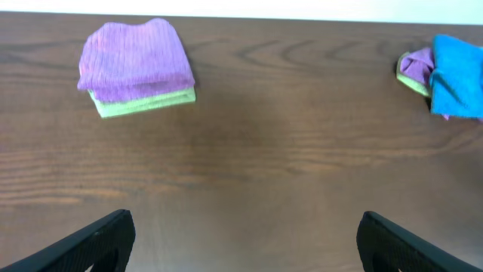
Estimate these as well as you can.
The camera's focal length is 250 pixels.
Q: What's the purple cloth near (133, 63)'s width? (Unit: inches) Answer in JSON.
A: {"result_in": 5.9}
